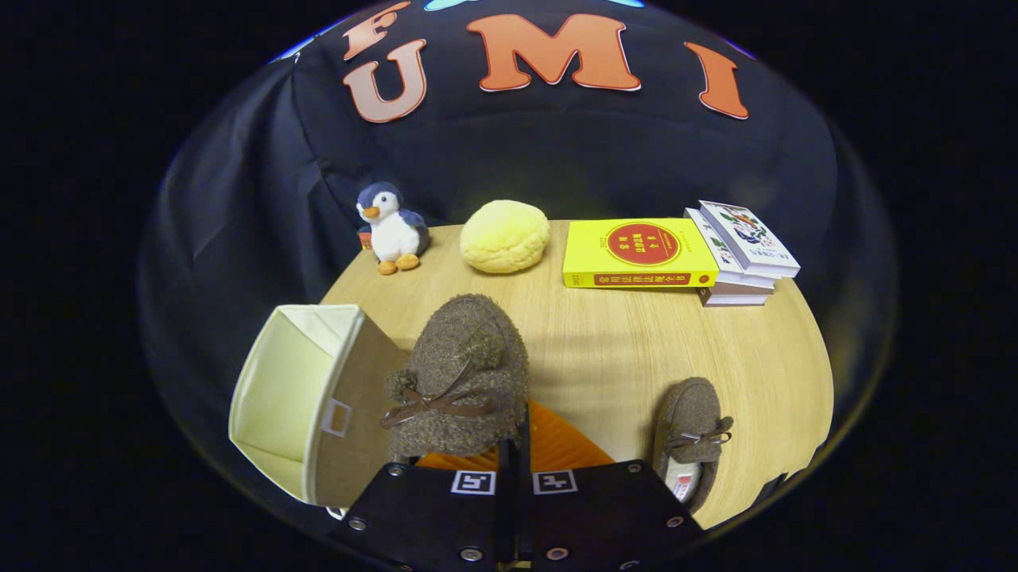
<question>The yellow bun-shaped soft toy less wide than 20 centimetres? Format: JSON</question>
<answer>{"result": true}</answer>
<question>which is nearer, the toy penguin or the yellow bun-shaped soft toy
Format: JSON</question>
<answer>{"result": "yellow bun-shaped soft toy"}</answer>
<question>How far does the yellow book lie from the point of view of this shot? Give it in cm. Round it. Format: JSON</question>
<answer>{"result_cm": 40}</answer>
